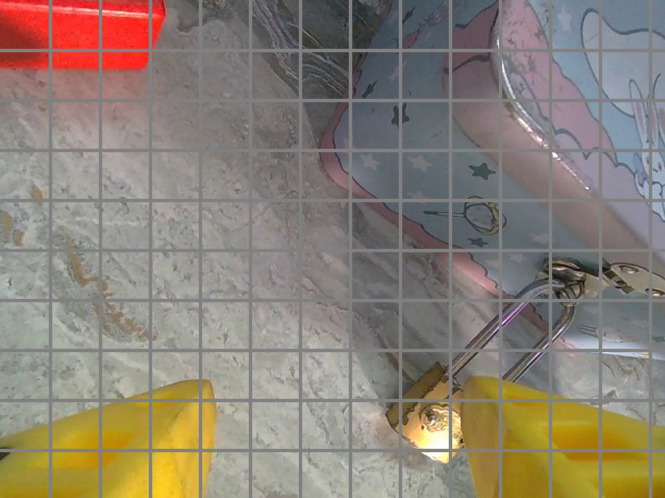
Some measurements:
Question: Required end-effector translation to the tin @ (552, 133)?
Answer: 45 mm right; 51 mm up; 25 mm forward

